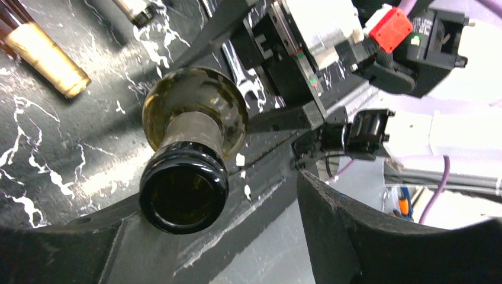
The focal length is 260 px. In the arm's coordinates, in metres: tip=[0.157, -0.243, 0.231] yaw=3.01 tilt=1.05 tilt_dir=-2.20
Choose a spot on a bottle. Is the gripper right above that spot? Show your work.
Bottle: at (23, 35)
Spot straight below the gripper: (132, 156)
Gap right in the picture ≈ -0.101 m
Gap up in the picture ≈ 0.107 m
Picture right, in the arm's axes = (cos(yaw), sin(yaw)) = (cos(3.01), sin(3.01)) = (-0.991, 0.131)
Picture up, in the arm's axes = (-sin(yaw), cos(yaw)) = (-0.131, -0.991)
Move = gap right × picture right + gap up × picture up = -0.101 × (-0.991, 0.131) + 0.107 × (-0.131, -0.991) = (0.086, -0.119) m
Goal = tip + move = (0.157, -0.243) + (0.086, -0.119) = (0.243, -0.362) m
Distance to move = √(0.086² + (-0.119)²) = 0.147 m
Lined up (within 0.02 m)? 0.147 ≥ 0.02, so no
